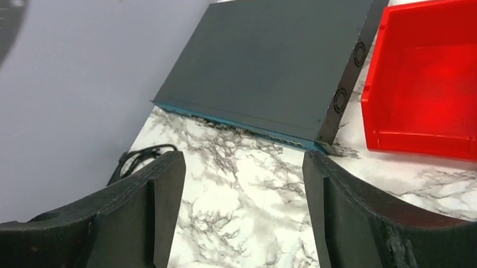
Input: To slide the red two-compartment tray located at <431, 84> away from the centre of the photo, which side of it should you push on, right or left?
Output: Left.
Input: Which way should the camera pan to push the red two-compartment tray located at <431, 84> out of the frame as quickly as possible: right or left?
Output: Left.
